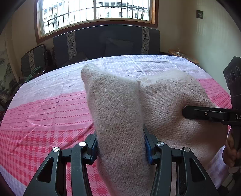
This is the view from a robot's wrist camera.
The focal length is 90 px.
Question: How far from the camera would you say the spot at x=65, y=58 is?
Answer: The camera is 990 mm from the spot at x=65, y=58.

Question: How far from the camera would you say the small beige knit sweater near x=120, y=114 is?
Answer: The camera is 97 mm from the small beige knit sweater near x=120, y=114.

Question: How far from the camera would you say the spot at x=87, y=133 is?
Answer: The camera is 172 mm from the spot at x=87, y=133.

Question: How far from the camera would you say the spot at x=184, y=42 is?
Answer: The camera is 1194 mm from the spot at x=184, y=42.

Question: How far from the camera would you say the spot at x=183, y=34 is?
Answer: The camera is 1122 mm from the spot at x=183, y=34.

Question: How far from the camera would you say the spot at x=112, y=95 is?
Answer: The camera is 109 mm from the spot at x=112, y=95.

